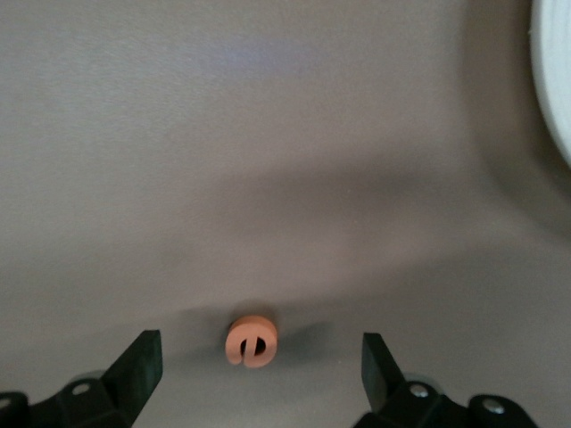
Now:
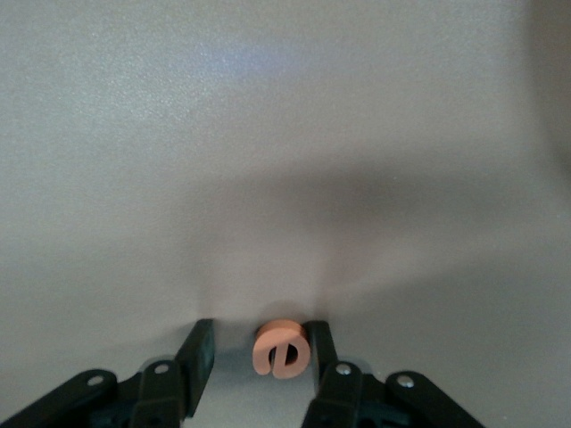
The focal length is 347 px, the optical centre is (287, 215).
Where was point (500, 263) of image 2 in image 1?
[446, 265]
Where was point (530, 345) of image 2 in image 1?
[474, 337]
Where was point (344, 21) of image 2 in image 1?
[303, 51]
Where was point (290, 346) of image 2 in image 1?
[259, 339]
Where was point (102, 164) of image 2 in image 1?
[89, 176]
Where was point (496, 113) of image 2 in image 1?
[440, 133]
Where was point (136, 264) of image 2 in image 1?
[121, 265]
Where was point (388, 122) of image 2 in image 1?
[344, 140]
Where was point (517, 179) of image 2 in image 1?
[459, 191]
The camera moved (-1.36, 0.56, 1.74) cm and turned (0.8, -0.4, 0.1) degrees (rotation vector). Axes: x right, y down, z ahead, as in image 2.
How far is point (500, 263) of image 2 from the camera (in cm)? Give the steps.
Match in image 1: (446, 265)
Lens distortion: small
With the camera's turn undone = (446, 265) rotated by (-0.8, 0.4, -0.1) degrees = (449, 270)
Parallax in x = 449 - 500 = -51 px
Pixels from centre = 449 - 287 = 162 px
Depth = (focal length * move right - pixels from centre * move ahead) / parallax = (347 * (-1.36) - 162 * 1.74) / (-51) = (-471.92 - 281.88) / (-51) = -753.8 / (-51) = 14.8 cm
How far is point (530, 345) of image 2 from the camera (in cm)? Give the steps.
Match in image 1: (474, 337)
Lens distortion: small
With the camera's turn undone = (474, 337) rotated by (-0.8, 0.4, -0.1) degrees = (478, 343)
Parallax in x = 478 - 530 = -52 px
Pixels from centre = 478 - 287 = 191 px
Depth = (focal length * move right - pixels from centre * move ahead) / parallax = (347 * (-1.36) - 191 * 1.74) / (-52) = (-471.92 - 332.34) / (-52) = -804.26 / (-52) = 15.5 cm
